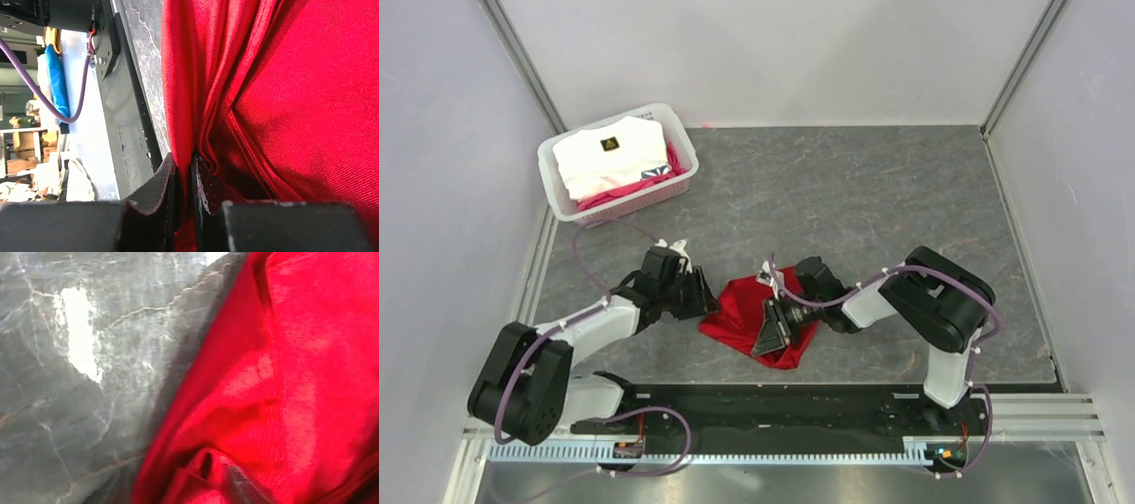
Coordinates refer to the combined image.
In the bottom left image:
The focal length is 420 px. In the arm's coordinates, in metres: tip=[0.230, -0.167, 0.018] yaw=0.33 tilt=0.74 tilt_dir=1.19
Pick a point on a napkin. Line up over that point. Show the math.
Napkin: pixel (344, 359)
Spot straight below the gripper: (166, 470)
Offset right in the image ≈ 0.099 m
Offset up in the image ≈ 0.030 m
Image right, in the arm's axes = (cos(yaw), sin(yaw)) = (cos(0.33), sin(0.33)) = (0.946, 0.324)
Image up, in the arm's axes = (-sin(yaw), cos(yaw)) = (-0.324, 0.946)
Move = offset right * image right + offset up * image up = 0.099 * (0.946, 0.324) + 0.030 * (-0.324, 0.946) = (0.084, 0.060) m
Target = tip + move = (0.230, -0.167) + (0.084, 0.060) = (0.314, -0.107) m
Distance to move = sqrt(0.084^2 + 0.060^2) = 0.103 m
Lined up to begin with (within 0.02 m)? 0.103 >= 0.02, so no
